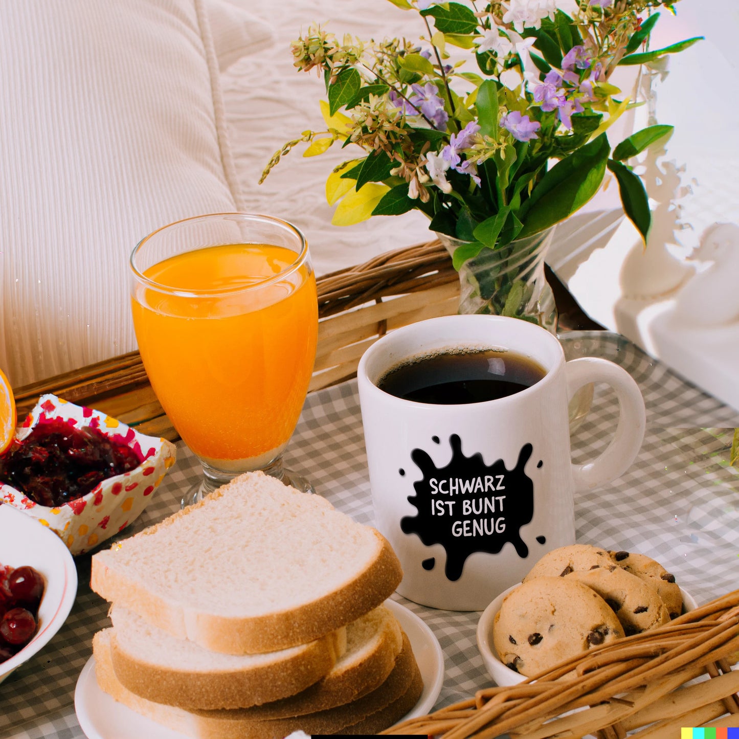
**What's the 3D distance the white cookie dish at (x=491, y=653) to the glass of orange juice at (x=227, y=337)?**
roughly 7.5 in

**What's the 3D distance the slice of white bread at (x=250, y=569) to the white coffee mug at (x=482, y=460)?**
roughly 3.9 in

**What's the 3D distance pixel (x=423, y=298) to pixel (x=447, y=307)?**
roughly 0.8 in

